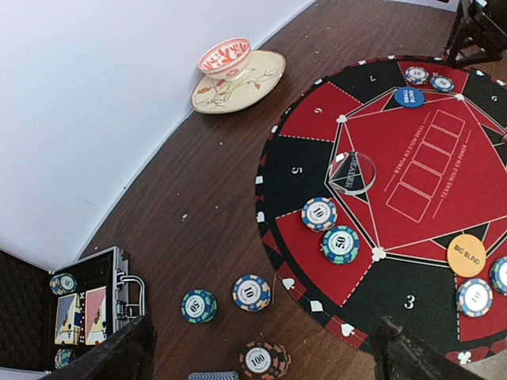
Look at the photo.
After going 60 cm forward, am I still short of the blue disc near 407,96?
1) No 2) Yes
1
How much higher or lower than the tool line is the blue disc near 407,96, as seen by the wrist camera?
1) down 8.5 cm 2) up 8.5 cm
2
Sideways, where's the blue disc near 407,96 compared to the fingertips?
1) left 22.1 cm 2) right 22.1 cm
2
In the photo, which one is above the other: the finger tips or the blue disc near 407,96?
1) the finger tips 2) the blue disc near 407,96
2
